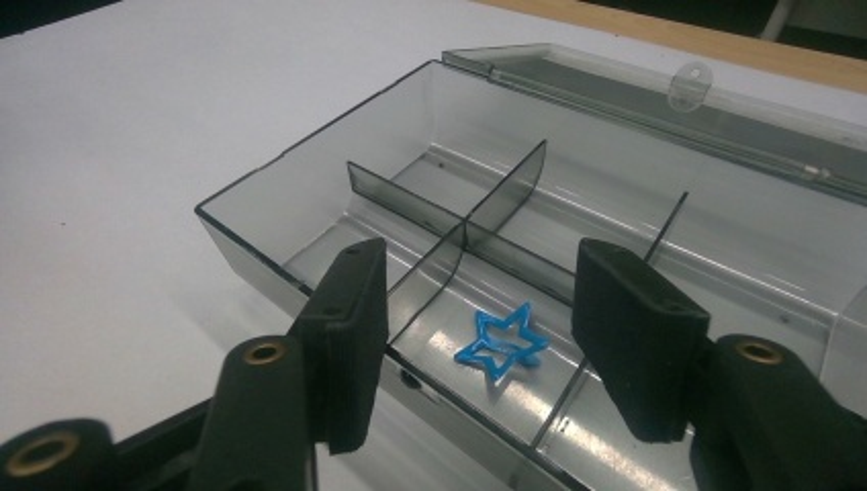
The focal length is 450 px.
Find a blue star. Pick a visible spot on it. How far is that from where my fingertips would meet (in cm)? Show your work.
Where the fingertips would meet: at (468, 271), depth ~ 11.2 cm
Blue star: at (522, 354), depth ~ 14.6 cm
Ahead = object depth - fingertip depth = 14.6 - 11.2 = 3.4 cm
Right of the fingertips ~ 2.1 cm
Down from the fingertips ~ 2.9 cm
Distance = sqrt(ahead**2 + right**2 + down**2) = sqrt(3.4**2 + 2.1**2 + 2.9**2) = 4.9 cm
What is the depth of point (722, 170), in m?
0.15
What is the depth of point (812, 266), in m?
0.15
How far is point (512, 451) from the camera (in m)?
0.09
